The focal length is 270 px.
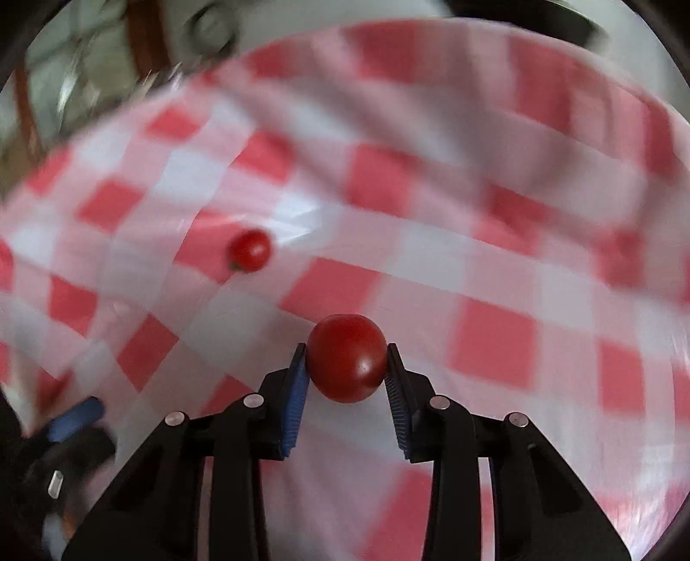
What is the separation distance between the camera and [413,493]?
9.3 centimetres

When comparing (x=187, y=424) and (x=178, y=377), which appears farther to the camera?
(x=178, y=377)

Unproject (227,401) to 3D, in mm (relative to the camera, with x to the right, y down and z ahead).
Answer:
(-70, 67, 134)

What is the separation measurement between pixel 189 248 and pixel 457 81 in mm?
232

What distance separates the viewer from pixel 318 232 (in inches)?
8.85

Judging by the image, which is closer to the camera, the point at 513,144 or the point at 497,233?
the point at 513,144

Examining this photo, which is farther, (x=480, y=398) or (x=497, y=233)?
(x=497, y=233)

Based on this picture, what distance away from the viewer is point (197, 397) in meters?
0.136

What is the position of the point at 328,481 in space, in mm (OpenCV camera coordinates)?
(-8, 93, 101)

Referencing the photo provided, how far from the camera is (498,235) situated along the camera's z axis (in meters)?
0.187

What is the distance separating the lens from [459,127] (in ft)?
0.485

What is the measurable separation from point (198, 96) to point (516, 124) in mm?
309

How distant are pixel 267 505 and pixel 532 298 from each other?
0.207 meters

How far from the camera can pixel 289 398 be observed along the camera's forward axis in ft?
0.266

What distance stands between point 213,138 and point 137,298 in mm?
168

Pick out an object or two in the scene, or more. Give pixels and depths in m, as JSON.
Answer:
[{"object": "red-and-white checked tablecloth", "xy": [431, 258], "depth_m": 0.190}]

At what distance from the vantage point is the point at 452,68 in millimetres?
118

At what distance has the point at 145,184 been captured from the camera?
6.68 inches
